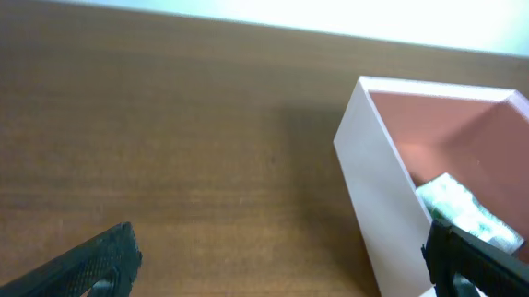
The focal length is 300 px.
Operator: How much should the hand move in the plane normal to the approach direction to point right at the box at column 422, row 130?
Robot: Right 16.6cm / down 8.4cm.
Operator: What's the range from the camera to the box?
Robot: 35.9cm.
